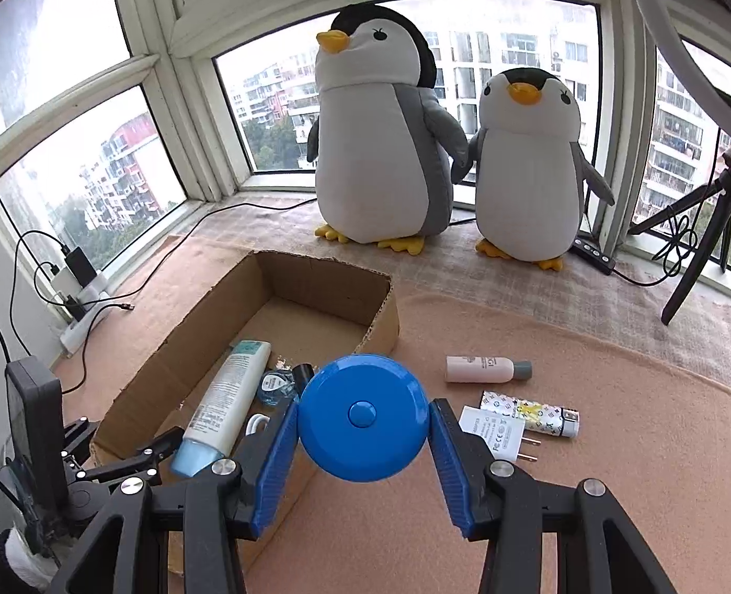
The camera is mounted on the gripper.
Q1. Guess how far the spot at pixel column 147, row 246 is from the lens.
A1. 0.538 metres.

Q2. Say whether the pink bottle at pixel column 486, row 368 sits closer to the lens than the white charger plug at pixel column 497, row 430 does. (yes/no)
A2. No.

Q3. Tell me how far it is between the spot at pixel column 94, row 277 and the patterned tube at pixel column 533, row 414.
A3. 0.647 metres.

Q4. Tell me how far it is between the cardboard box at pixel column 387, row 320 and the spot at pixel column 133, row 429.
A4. 0.250 metres.

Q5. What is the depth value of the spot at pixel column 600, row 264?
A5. 0.308 metres.

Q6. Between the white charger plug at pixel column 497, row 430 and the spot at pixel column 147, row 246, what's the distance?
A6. 0.661 metres.

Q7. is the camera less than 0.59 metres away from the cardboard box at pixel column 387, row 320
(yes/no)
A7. Yes.

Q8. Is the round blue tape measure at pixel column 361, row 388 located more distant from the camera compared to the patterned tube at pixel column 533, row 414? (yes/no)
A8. No.

